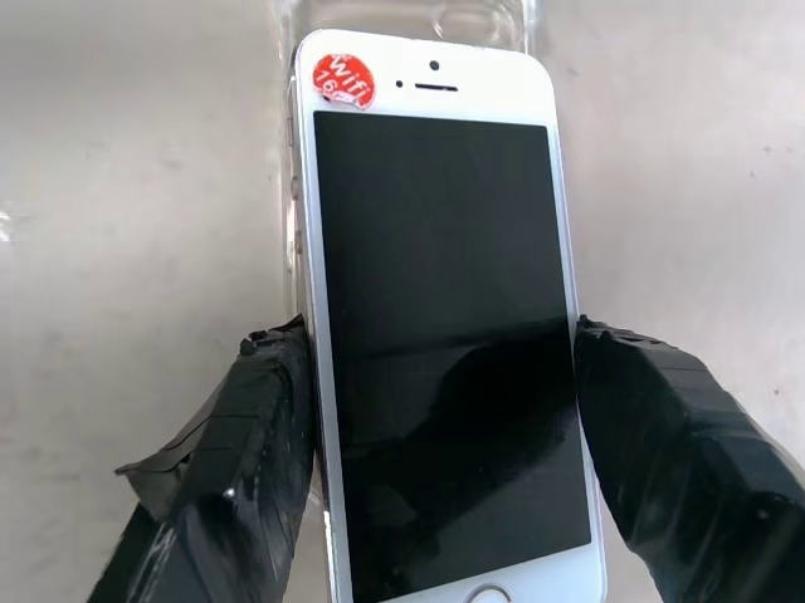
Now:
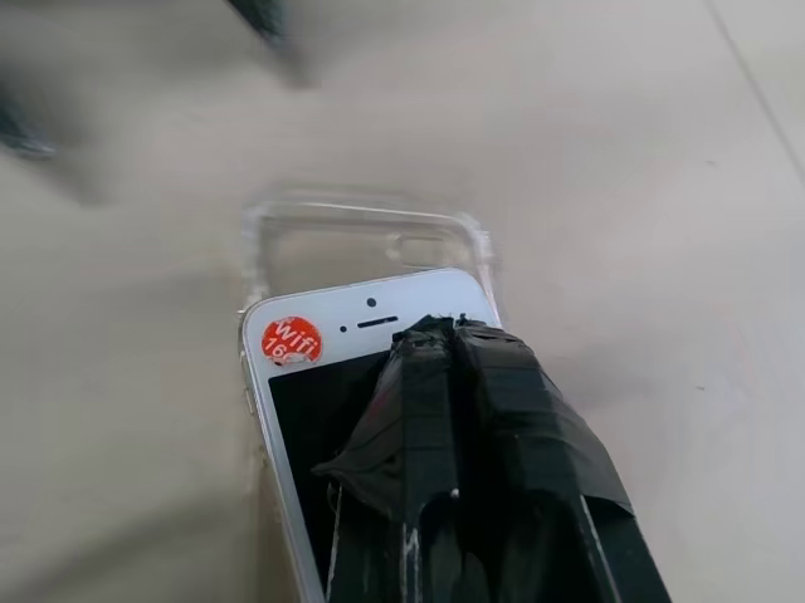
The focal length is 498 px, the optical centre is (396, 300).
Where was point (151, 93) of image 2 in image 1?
out of view
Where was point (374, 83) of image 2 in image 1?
out of view
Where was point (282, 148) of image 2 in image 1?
out of view
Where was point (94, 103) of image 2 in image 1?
out of view
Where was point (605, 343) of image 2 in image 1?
[773, 173]
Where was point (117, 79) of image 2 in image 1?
out of view
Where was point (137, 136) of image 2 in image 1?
out of view
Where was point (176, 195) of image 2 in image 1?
out of view
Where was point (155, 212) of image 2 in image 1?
out of view
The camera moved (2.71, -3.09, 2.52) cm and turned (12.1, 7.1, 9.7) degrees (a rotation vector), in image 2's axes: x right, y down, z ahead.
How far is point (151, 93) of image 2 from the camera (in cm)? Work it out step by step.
Same point in image 1: out of view, so can't triangulate
Depth: about 11.0 cm
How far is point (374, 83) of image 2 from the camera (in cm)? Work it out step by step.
Same point in image 1: out of view, so can't triangulate
Depth: about 12.9 cm
